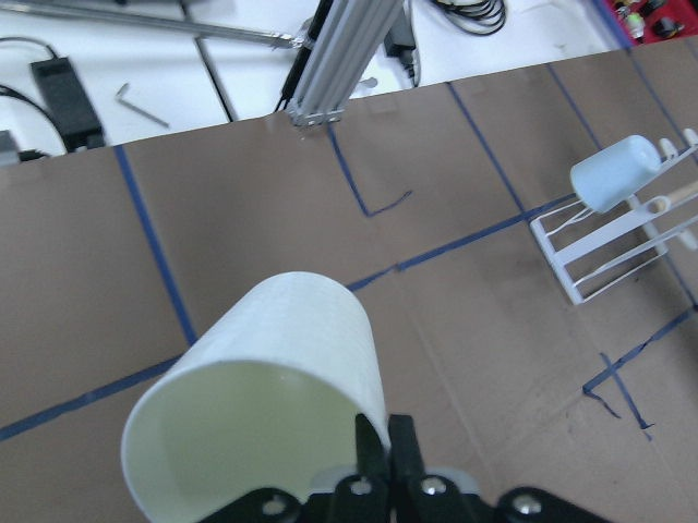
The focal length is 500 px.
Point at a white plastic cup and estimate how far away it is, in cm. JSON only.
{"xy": [612, 174], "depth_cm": 62.3}
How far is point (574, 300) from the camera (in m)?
0.73
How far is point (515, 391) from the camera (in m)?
0.63
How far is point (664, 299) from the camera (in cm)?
81.4
